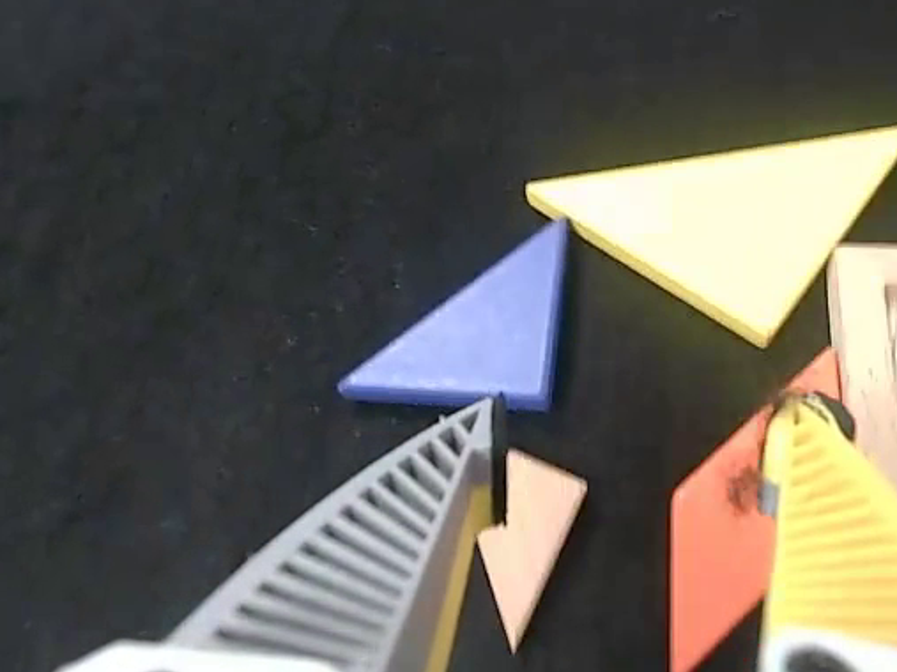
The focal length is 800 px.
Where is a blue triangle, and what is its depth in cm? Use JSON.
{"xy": [473, 349], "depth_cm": 17.4}
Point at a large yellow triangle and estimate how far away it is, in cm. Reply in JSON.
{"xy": [736, 220], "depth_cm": 18.6}
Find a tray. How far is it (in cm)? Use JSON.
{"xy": [860, 326], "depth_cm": 17.3}
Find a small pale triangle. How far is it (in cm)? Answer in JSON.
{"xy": [526, 538], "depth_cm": 15.9}
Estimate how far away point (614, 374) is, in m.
0.18
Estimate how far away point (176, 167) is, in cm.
21.3
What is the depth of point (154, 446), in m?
0.18
